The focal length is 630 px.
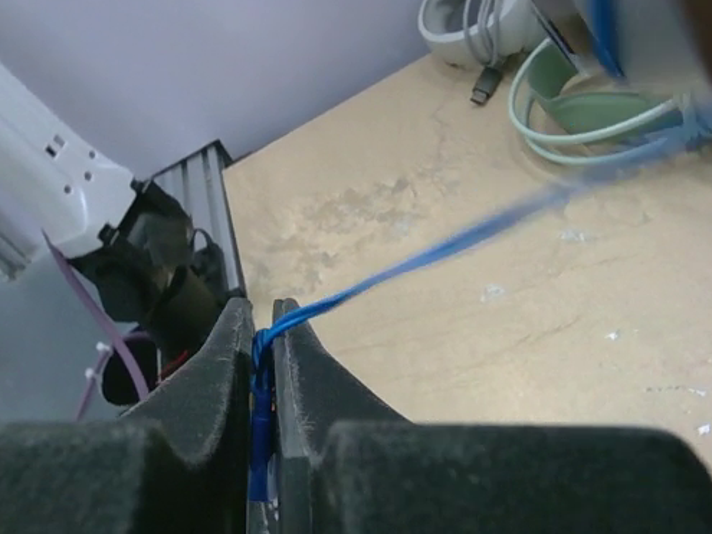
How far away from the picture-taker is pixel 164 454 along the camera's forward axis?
1.53 inches

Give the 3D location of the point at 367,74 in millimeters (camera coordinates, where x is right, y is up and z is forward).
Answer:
(12, 229, 744)

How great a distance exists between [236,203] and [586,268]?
0.363 meters

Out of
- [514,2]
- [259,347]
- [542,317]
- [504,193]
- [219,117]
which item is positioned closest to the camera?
[259,347]

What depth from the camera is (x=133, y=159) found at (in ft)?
2.424

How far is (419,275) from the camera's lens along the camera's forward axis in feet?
1.616

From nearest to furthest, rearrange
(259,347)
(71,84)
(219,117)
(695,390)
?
(259,347) < (695,390) < (71,84) < (219,117)

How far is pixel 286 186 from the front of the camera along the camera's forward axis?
642 millimetres

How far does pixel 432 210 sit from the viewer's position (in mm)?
534

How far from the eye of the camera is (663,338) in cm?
38.9

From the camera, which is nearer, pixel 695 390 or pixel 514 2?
pixel 695 390

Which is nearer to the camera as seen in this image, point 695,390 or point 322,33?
point 695,390

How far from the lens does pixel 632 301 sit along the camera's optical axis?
41.1 cm

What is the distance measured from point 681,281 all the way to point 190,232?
0.339 m

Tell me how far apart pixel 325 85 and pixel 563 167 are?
0.333 meters

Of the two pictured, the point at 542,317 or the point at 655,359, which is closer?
the point at 655,359

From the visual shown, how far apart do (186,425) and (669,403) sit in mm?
349

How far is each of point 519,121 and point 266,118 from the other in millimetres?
330

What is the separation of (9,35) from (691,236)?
64.2 cm

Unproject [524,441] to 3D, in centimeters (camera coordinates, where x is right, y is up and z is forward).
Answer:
(0.9, -0.9, 3.6)

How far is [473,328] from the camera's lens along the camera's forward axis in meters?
0.442

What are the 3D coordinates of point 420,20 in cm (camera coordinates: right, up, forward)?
(6.6, 25.6, 65.6)

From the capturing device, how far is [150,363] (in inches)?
20.36
